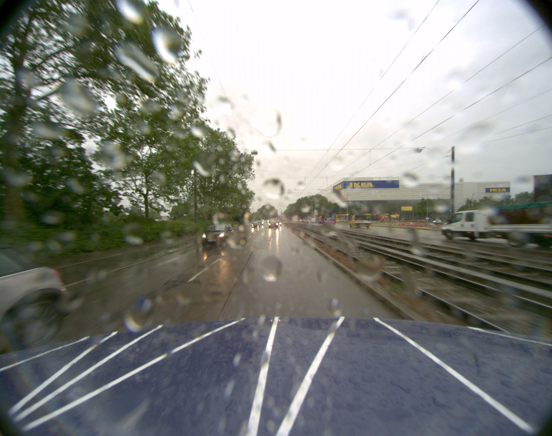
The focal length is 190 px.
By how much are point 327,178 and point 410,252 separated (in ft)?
59.5

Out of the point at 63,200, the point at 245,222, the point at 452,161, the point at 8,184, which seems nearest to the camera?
the point at 8,184

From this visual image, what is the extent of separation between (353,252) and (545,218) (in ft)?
30.8

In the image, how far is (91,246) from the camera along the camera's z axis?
9995 millimetres

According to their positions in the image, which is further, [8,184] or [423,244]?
[423,244]

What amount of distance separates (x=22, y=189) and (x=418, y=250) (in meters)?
18.9

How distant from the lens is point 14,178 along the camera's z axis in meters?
8.22

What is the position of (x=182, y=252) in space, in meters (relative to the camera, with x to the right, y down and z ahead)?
(-5.39, 1.86, 11.04)

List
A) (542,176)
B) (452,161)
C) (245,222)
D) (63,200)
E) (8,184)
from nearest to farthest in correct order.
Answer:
(8,184) → (63,200) → (542,176) → (452,161) → (245,222)

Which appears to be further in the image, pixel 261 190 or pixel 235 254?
pixel 261 190

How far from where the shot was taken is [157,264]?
27.2 feet

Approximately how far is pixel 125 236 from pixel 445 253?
1784cm

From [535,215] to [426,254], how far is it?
253 inches

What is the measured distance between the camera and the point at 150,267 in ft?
24.8

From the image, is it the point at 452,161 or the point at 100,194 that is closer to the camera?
the point at 100,194

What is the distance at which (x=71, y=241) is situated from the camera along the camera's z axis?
9120 mm

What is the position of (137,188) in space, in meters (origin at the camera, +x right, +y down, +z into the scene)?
(-12.45, -2.84, 17.28)

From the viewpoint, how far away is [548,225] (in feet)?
30.9

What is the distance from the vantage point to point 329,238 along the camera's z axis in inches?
668

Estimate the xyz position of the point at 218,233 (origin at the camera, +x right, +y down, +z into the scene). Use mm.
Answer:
(-3639, 798, 12122)

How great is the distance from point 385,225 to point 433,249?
3540 centimetres

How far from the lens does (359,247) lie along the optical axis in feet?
35.6

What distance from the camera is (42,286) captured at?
8.60ft
